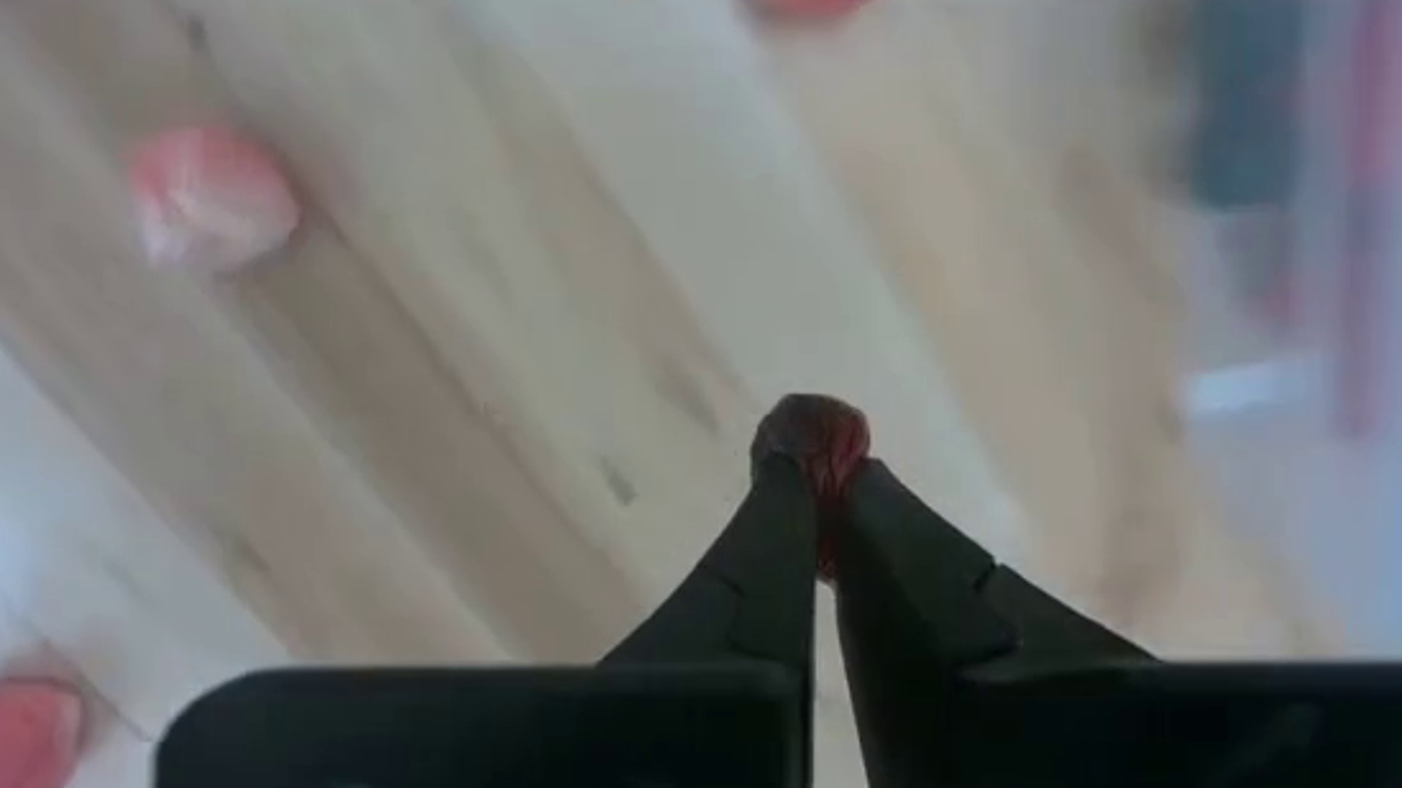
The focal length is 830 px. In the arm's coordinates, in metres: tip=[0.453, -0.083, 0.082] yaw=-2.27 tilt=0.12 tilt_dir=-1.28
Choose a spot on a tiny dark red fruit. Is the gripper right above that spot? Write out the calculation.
Tiny dark red fruit: pixel (812, 436)
Spot straight below the gripper: (758, 325)
Offset right in the image: about -0.001 m
Offset up in the image: about 0.006 m, after correcting for the viewing angle (in raw pixels, the point is below the landing spot)
Image right, in the arm's axes = (cos(yaw), sin(yaw)) = (cos(-2.27), sin(-2.27)) = (-0.644, -0.765)
Image up, in the arm's axes = (-sin(yaw), cos(yaw)) = (0.765, -0.644)
Move = offset right * image right + offset up * image up = -0.001 * (-0.644, -0.765) + 0.006 * (0.765, -0.644) = (0.005, -0.003) m
Goal = tip + move = (0.453, -0.083) + (0.005, -0.003) = (0.458, -0.086) m
Distance to move = sqrt(0.005^2 + (-0.003)^2) = 0.006 m
Lined up (within 0.02 m)? 0.006 < 0.02, so yes
